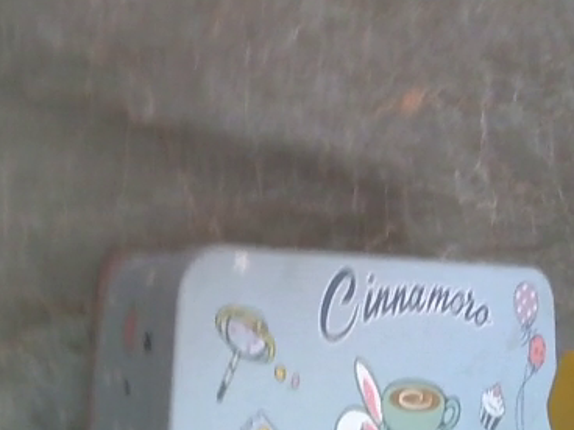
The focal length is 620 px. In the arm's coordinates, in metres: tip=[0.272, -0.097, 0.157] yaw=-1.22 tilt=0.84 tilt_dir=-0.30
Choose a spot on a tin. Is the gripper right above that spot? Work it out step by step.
Tin: pixel (337, 401)
Where the gripper would land: (13, 318)
Offset right in the image ≈ 0.081 m
Offset up in the image ≈ -0.024 m
Image right, in the arm's axes = (cos(yaw), sin(yaw)) = (cos(-1.22), sin(-1.22)) = (0.344, -0.939)
Image up, in the arm's axes = (-sin(yaw), cos(yaw)) = (0.939, 0.344)
Move = offset right × image right + offset up × image up = 0.081 × (0.344, -0.939) + (-0.024) × (0.939, 0.344) = (0.005, -0.084) m
Target = tip + move = (0.272, -0.097) + (0.005, -0.084) = (0.277, -0.181) m
Length of the move = √(0.005² + (-0.084)²) = 0.084 m
Lined up (within 0.02 m)? 0.084 ≥ 0.02, so no
